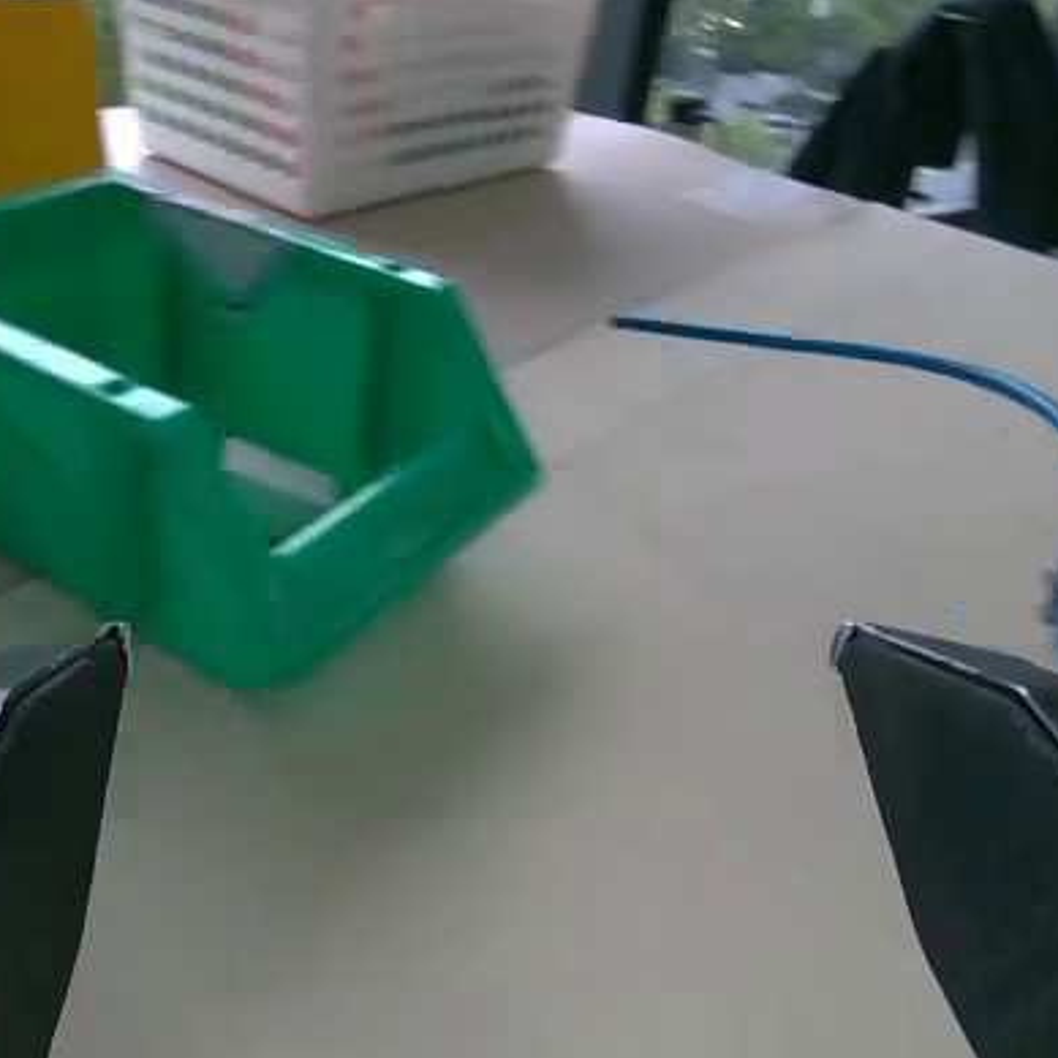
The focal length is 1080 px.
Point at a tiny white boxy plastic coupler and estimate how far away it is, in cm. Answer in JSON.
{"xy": [325, 82], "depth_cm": 52.6}
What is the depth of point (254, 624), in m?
0.26
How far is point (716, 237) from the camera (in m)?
0.61
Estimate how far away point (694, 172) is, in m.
0.72
